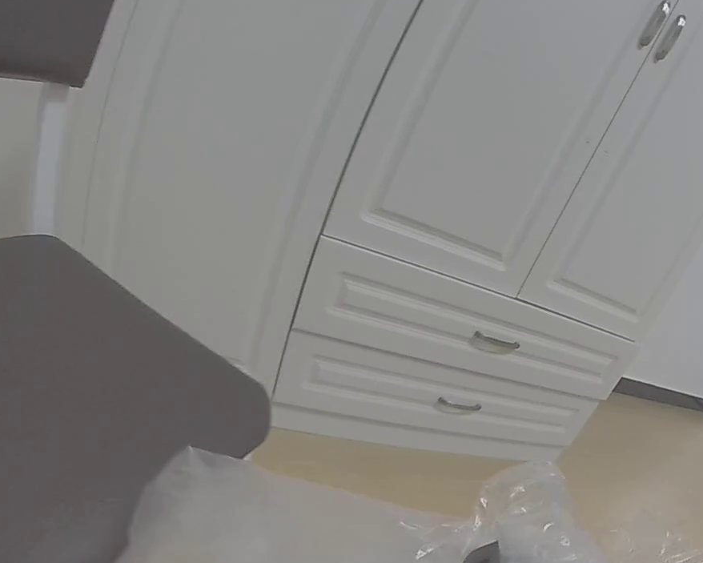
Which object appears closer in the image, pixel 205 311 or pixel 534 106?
pixel 534 106

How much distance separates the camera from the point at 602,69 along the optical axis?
1.996 ft

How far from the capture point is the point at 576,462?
1058mm

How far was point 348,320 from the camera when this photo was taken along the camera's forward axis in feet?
2.615

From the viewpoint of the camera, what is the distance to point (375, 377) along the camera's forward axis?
2.823 ft

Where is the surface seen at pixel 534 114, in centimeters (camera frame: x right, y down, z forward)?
(29.3, -29.9, 64.9)

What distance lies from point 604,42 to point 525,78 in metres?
0.169

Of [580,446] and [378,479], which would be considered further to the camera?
[580,446]

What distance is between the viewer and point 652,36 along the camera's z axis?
22.54 inches

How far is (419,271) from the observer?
2.487 feet

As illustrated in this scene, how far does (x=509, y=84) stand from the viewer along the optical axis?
63.2 centimetres

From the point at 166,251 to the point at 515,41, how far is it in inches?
26.41

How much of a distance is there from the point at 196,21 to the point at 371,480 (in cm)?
88.0

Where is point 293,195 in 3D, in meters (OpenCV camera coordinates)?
(-0.097, -0.139, 0.707)

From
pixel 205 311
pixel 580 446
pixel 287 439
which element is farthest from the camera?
pixel 580 446

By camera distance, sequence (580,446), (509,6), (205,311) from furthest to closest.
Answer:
(580,446), (205,311), (509,6)

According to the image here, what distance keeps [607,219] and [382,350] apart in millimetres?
530

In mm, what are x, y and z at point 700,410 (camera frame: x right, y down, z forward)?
(1957, 723, 1722)

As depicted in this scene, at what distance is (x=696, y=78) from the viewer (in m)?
0.596

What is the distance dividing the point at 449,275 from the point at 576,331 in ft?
1.097

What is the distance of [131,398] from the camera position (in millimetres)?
288

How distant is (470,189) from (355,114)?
0.229 meters

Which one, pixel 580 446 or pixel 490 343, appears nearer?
pixel 490 343
